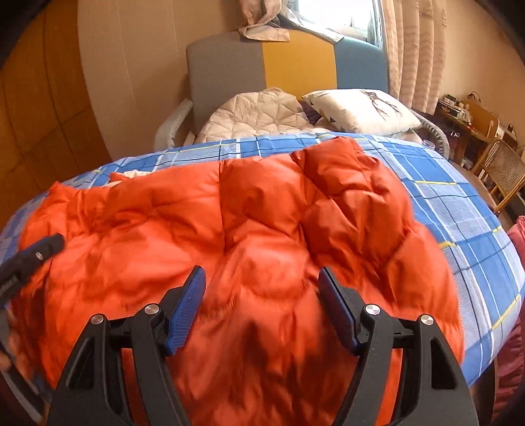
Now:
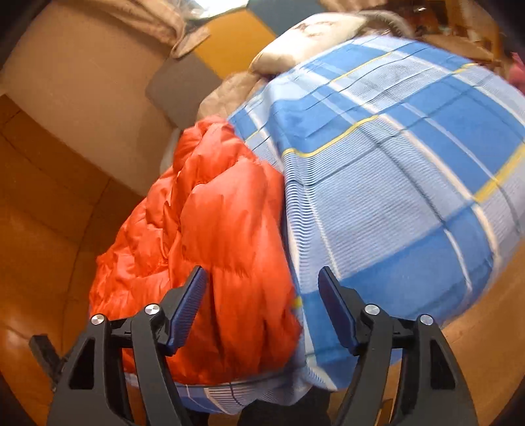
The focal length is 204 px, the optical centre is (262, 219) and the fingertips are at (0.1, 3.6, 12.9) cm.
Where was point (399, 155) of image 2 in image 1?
[469, 288]
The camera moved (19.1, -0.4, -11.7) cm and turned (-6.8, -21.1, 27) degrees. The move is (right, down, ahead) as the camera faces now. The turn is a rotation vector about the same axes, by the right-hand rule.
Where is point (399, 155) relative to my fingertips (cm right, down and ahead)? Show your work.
Match in image 1: (469, 288)
Lens distortion: too large to triangulate
Estimated depth ≈ 15.5 cm
Right of the camera ≈ 13.1 cm
Down from the camera ≈ -6.1 cm
Offset = (right, down, depth) − fingertips = (13.1, -6.1, 15.5) − (0.1, 3.6, 12.9) = (13.0, -9.7, 2.6) cm
Is that point where the fingertips would close? no
